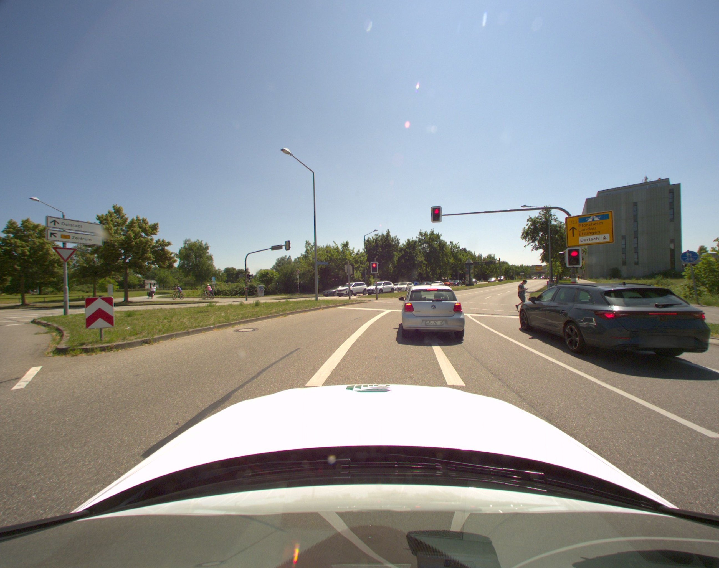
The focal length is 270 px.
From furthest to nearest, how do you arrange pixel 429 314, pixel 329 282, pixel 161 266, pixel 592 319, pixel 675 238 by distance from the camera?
pixel 675 238 → pixel 329 282 → pixel 161 266 → pixel 429 314 → pixel 592 319

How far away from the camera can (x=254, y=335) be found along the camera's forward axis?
8118 mm

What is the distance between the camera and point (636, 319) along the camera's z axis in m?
4.69

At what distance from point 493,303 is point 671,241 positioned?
8535 cm

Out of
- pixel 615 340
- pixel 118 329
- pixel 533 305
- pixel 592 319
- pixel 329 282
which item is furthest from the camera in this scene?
pixel 329 282

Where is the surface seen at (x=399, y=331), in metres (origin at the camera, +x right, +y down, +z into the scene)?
(1.09, 1.49, 8.36)

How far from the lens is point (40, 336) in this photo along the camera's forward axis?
29.3ft

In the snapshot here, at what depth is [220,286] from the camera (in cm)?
4330

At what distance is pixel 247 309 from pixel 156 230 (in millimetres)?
24781

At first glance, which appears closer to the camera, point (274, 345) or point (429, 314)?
point (274, 345)

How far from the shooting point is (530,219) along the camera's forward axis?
3397 centimetres

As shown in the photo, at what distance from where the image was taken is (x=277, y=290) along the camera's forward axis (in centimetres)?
4071

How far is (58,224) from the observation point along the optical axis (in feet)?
43.1

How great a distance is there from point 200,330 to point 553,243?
36.9 meters

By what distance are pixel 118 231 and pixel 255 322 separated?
28164mm

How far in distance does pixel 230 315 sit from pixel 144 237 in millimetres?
26947

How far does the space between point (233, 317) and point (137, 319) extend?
412 cm

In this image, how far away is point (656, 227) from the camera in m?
69.4

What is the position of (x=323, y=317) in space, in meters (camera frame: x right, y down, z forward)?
(-1.85, 1.55, 12.11)

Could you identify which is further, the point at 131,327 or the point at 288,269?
the point at 288,269

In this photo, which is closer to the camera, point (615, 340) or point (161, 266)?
point (615, 340)

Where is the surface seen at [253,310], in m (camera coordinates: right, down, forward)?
(-5.65, 1.40, 13.72)

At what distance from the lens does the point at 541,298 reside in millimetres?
7439
